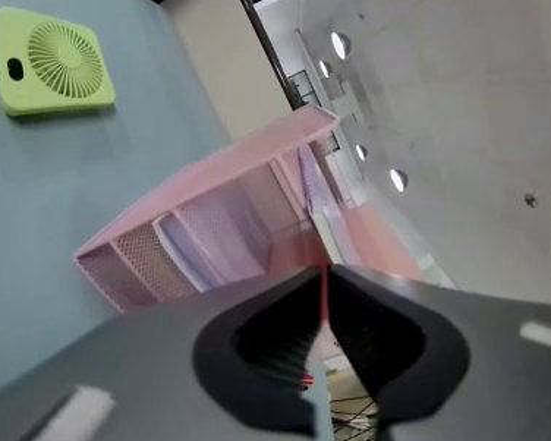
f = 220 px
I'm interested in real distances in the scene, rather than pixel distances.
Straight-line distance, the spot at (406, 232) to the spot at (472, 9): 4657 millimetres.
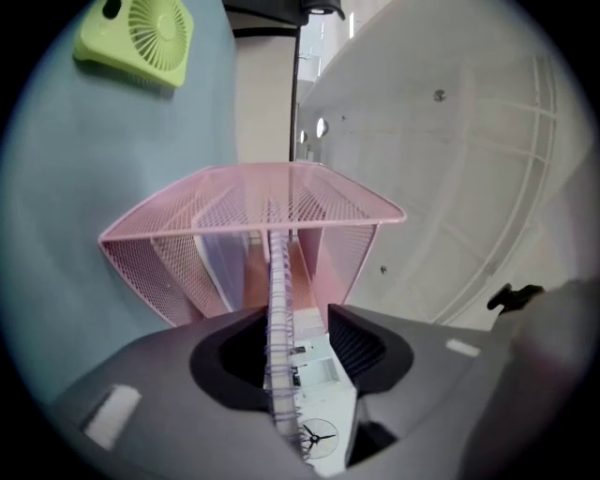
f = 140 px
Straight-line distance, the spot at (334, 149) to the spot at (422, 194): 3886 millimetres.
